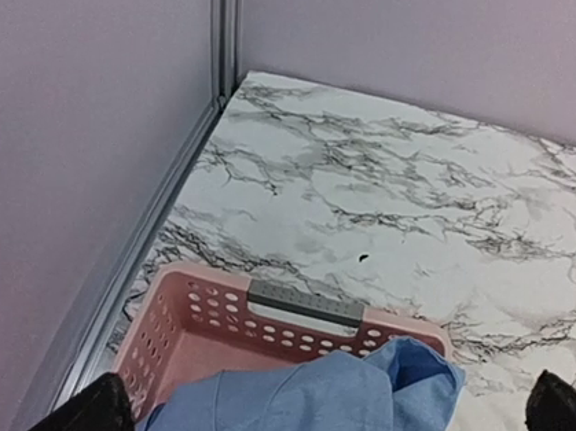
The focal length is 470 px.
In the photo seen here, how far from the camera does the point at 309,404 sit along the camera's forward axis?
244 millimetres

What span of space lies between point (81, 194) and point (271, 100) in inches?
11.49

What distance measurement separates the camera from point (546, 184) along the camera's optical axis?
524 mm

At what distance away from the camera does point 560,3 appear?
0.437 m

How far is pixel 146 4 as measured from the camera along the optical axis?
38.2 centimetres

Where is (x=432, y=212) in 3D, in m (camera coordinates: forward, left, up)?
(0.484, -0.154, 0.002)

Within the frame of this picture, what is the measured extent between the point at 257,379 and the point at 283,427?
0.035 meters

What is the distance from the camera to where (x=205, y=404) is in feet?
0.811

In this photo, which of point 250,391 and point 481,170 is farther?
point 481,170

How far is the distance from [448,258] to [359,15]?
30.7 cm

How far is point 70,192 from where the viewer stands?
355 millimetres

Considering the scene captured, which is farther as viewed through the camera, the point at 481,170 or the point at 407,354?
the point at 481,170

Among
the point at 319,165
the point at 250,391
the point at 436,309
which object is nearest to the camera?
the point at 250,391

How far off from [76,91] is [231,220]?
0.199m

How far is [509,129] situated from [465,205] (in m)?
0.178

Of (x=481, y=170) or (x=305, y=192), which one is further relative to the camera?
(x=481, y=170)

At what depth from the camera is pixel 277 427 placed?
9.26 inches

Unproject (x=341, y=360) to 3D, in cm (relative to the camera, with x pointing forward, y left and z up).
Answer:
(26.8, -3.1, -8.6)

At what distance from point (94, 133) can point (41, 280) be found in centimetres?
12.8

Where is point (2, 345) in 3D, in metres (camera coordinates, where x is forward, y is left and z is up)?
(0.299, 0.213, -0.100)

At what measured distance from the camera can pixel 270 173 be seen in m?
0.504

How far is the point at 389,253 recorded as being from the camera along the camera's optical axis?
1.469 feet

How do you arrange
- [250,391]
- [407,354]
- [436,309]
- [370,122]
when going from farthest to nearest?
[370,122], [436,309], [407,354], [250,391]
